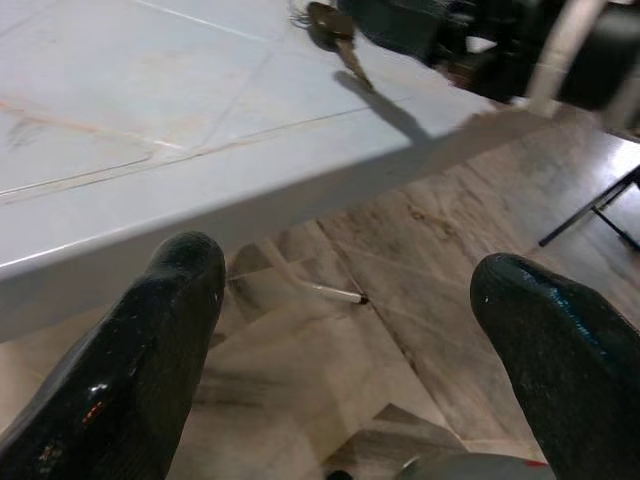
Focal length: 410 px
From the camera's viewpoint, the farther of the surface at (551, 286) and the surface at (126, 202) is the surface at (126, 202).
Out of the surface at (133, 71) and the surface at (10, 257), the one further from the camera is the surface at (133, 71).
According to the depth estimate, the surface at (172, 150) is 18.5 cm from the camera.
